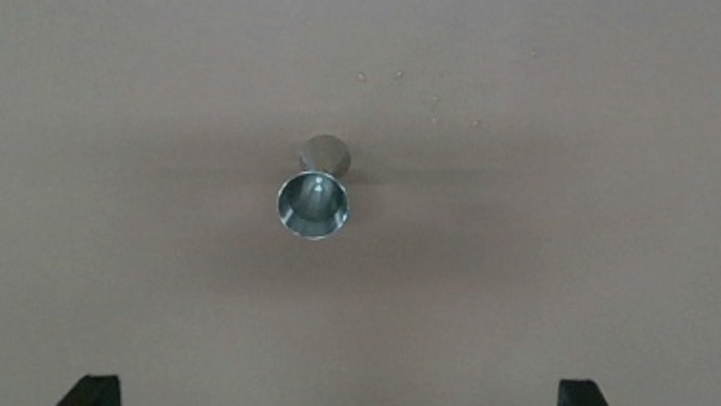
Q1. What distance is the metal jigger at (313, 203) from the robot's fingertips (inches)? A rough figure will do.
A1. 14 in

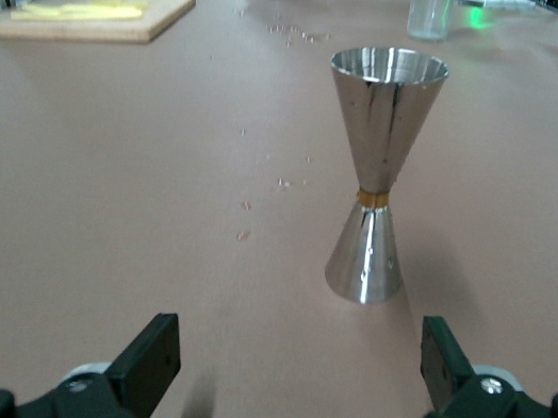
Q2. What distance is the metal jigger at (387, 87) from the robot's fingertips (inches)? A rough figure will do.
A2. 4 in

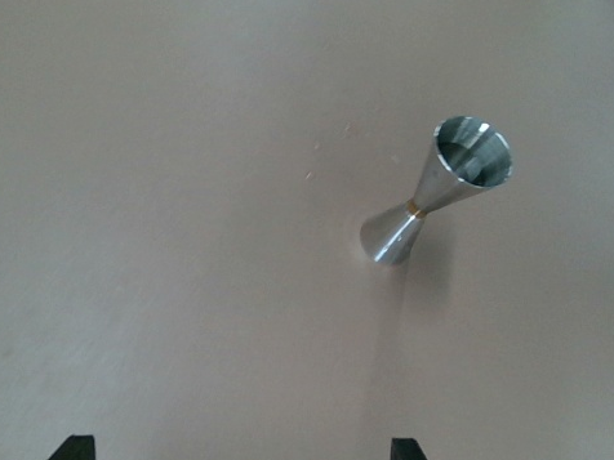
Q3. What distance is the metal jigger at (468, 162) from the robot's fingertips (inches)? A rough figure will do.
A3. 9 in

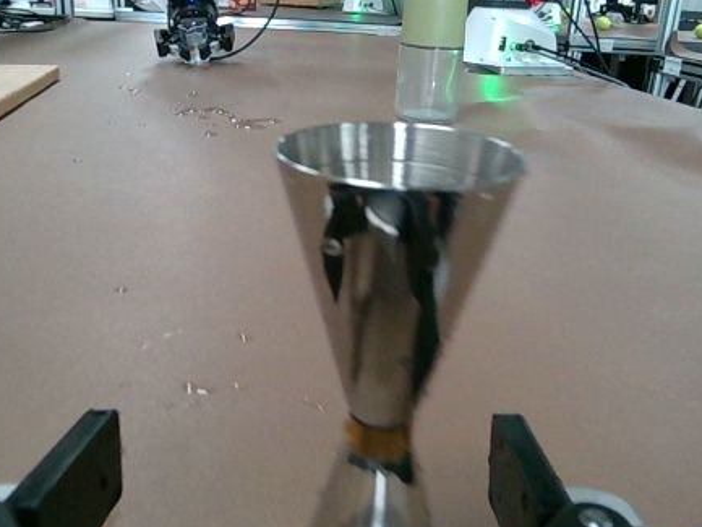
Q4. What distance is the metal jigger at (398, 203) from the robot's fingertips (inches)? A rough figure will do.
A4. 4 in

